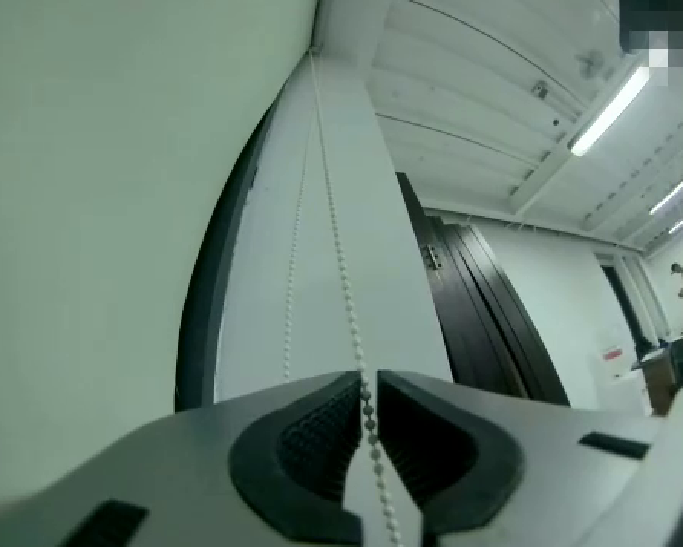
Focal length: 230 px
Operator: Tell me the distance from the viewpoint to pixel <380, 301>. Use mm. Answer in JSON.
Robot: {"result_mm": 272}
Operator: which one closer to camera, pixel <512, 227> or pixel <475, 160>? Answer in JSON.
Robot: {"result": "pixel <475, 160>"}
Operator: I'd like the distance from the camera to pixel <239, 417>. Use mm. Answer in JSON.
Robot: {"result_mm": 64}
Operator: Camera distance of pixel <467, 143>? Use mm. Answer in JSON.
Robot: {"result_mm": 1494}
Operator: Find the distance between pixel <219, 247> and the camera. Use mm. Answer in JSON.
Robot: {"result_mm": 235}
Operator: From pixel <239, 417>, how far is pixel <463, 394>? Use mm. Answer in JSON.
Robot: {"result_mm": 75}
